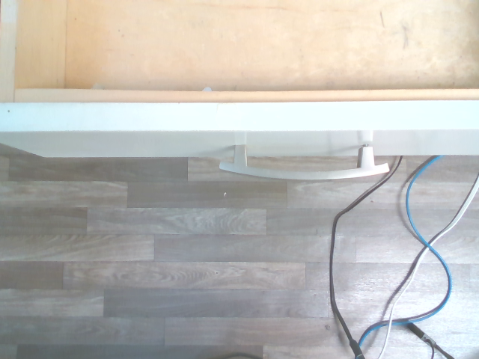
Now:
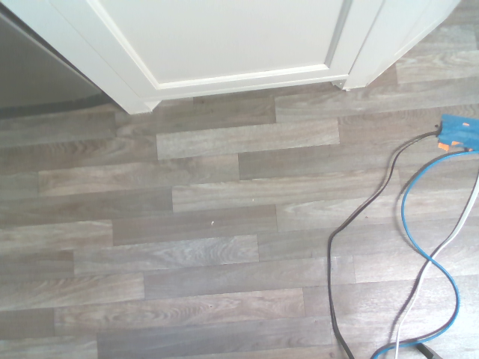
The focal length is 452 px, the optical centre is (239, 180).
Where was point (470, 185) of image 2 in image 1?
[472, 179]
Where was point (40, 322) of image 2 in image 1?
[49, 275]
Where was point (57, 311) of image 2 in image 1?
[66, 265]
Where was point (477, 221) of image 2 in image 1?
[475, 213]
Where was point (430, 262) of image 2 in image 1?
[428, 248]
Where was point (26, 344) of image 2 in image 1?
[34, 295]
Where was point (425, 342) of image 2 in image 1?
[416, 323]
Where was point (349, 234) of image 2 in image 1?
[354, 216]
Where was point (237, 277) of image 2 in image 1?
[244, 248]
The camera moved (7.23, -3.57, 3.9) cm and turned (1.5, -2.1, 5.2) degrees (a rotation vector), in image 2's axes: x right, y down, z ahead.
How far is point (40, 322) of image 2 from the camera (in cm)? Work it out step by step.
In image 1: (49, 275)
Lens distortion: small
With the camera's turn undone = (49, 275) rotated by (-1.5, 2.1, -5.2) degrees = (77, 302)
Shift in x = 77 - 40 = 37 px
Pixels from centre = 77 - 239 = -162 px
Depth = (focal length · move right - pixels from centre · move ahead) / shift = (452 · 7.23 - (-162) · 3.9) / 37 = (3267.96 - (-631.8)) / 37 = 3899.76 / 37 = 105.4 cm
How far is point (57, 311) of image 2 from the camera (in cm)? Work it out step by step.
In image 1: (66, 265)
Lens distortion: small
With the camera's turn undone = (66, 265) rotated by (-1.5, 2.1, -5.2) degrees = (93, 291)
Shift in x = 93 - 57 = 36 px
Pixels from centre = 93 - 239 = -146 px
Depth = (focal length · move right - pixels from centre · move ahead) / shift = (452 · 7.23 - (-146) · 3.9) / 36 = (3267.96 - (-569.4)) / 36 = 3837.36 / 36 = 106.6 cm
